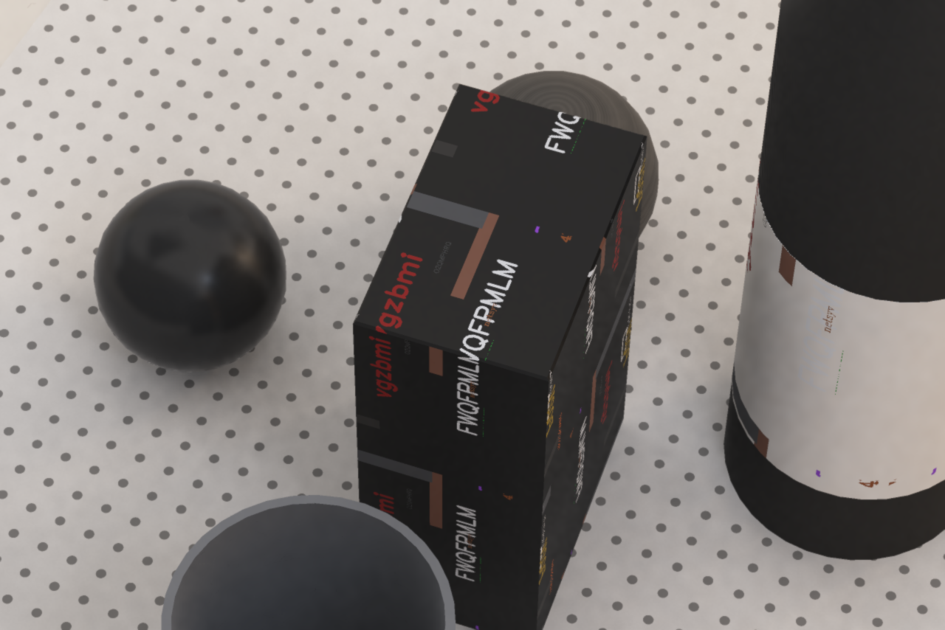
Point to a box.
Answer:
[501,347]

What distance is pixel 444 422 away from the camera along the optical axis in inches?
41.55

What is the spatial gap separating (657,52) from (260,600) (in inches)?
12.19

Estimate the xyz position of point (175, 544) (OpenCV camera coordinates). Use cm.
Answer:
(-10.1, 7.8, 117.4)

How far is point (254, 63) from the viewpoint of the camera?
4.237 feet

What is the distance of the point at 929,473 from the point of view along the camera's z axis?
1.134 m

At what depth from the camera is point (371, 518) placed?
1.051m

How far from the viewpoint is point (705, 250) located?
4.085ft

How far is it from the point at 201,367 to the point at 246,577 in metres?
0.128

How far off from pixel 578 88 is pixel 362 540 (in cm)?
21.0

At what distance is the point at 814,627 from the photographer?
1158 mm

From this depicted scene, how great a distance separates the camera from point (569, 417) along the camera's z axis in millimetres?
1078

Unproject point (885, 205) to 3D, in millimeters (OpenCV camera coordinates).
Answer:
(120, -32, 1006)

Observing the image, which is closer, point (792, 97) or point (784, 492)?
point (792, 97)

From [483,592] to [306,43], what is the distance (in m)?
0.262

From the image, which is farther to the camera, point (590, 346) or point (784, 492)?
point (784, 492)

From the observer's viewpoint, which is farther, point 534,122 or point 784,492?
point 784,492

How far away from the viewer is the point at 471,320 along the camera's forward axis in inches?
40.47
